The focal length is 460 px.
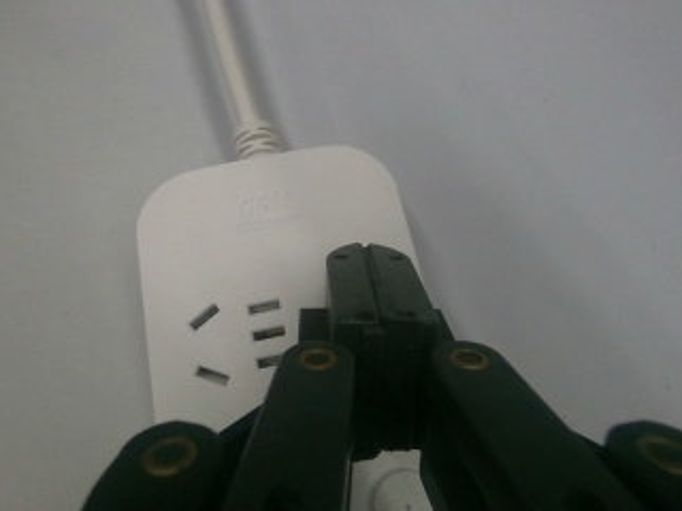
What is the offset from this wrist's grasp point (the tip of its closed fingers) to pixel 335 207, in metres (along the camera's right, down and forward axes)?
(-0.003, -0.018, 0.003)

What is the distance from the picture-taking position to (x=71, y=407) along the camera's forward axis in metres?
0.128

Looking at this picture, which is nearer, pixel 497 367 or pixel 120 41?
pixel 497 367

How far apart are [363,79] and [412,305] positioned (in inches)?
4.50

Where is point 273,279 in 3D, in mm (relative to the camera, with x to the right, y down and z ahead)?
(-16, 6, 110)

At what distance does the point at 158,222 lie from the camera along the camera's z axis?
0.113 meters

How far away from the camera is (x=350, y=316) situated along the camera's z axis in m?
0.074

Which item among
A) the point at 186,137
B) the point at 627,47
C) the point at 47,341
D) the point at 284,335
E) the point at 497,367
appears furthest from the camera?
the point at 627,47

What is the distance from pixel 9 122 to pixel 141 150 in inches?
1.91

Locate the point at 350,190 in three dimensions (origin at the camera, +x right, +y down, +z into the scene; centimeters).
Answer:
(0.2, -1.6, 11.7)

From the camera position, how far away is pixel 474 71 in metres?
0.169

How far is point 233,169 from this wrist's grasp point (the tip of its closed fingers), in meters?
0.041

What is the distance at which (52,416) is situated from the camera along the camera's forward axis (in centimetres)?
12.7

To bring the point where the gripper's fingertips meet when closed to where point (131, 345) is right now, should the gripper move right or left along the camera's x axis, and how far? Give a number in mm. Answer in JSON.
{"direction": "left", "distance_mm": 64}

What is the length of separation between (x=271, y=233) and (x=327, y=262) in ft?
0.055

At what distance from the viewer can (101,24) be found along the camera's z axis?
16.6 centimetres

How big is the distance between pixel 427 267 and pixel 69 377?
0.369 feet

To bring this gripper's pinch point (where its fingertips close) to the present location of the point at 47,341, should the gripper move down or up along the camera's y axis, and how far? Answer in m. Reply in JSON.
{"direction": "down", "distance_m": 0.019}

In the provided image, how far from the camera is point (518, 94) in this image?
16.7 cm

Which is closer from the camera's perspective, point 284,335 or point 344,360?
point 344,360

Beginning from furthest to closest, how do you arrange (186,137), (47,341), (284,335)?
(186,137)
(47,341)
(284,335)

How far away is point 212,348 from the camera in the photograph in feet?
0.344

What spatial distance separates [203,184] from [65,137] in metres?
0.073

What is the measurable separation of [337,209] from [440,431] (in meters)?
0.063

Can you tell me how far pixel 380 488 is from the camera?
0.304ft

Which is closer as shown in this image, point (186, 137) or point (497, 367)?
point (497, 367)

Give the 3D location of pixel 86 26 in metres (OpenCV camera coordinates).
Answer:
(-0.095, -0.085, 0.166)
